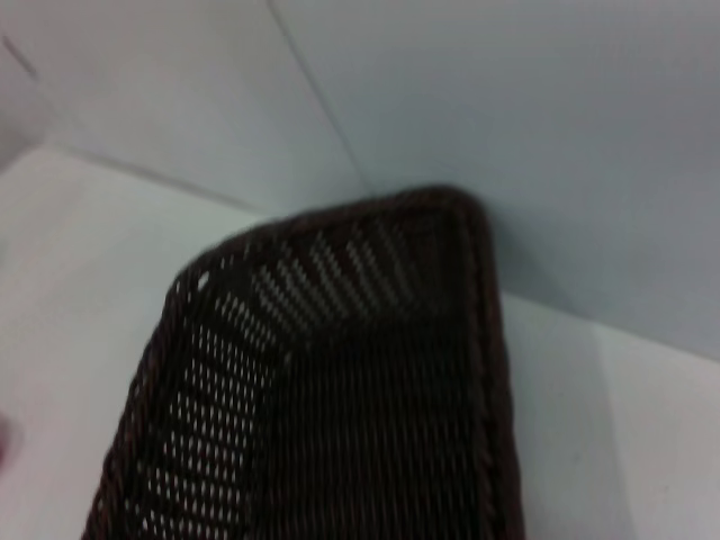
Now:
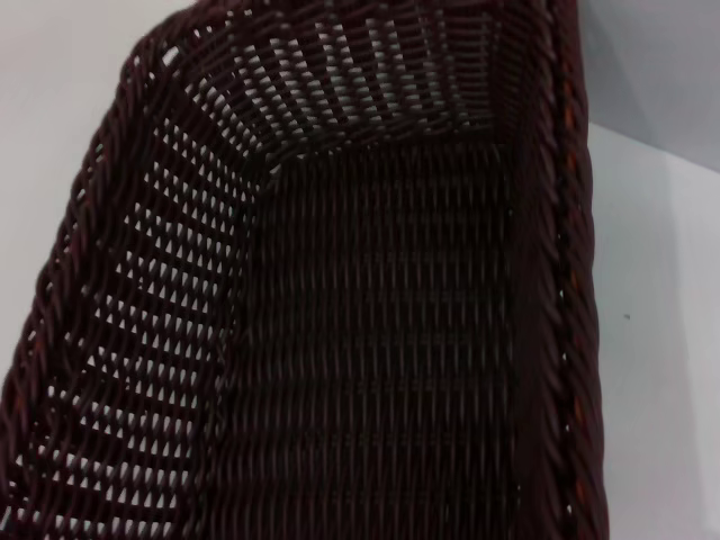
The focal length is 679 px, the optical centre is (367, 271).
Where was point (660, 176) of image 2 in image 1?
[590, 341]
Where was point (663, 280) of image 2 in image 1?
[600, 427]
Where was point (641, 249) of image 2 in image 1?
[581, 402]
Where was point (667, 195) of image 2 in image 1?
[597, 357]
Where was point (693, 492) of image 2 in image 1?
out of view
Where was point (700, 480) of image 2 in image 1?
out of view
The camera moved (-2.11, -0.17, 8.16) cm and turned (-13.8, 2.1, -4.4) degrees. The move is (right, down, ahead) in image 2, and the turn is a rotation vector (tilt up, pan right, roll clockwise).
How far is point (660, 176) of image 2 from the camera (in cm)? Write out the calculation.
Match in image 1: (590, 341)
Lens distortion: small
Without the rotation = (590, 341) rotated by (13.8, -2.1, 4.4) degrees = (563, 193)
Disparity in x = 563 − 660 = -97 px
Pixels from centre = 563 − 367 = 196 px
Depth = (focal length × move right − pixels from centre × move ahead) / disparity = (679 × (-2.11) − 196 × 8.16) / (-97) = (-1432.69 − 1599.36) / (-97) = -3032.05 / (-97) = 31.3 cm
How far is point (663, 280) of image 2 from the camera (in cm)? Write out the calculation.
Match in image 1: (600, 427)
Lens distortion: small
Without the rotation = (600, 427) rotated by (13.8, -2.1, 4.4) degrees = (560, 276)
Disparity in x = 560 − 663 = -103 px
Pixels from centre = 560 − 367 = 193 px
Depth = (focal length × move right − pixels from centre × move ahead) / disparity = (679 × (-2.11) − 193 × 8.16) / (-103) = (-1432.69 − 1574.88) / (-103) = -3007.57 / (-103) = 29.2 cm
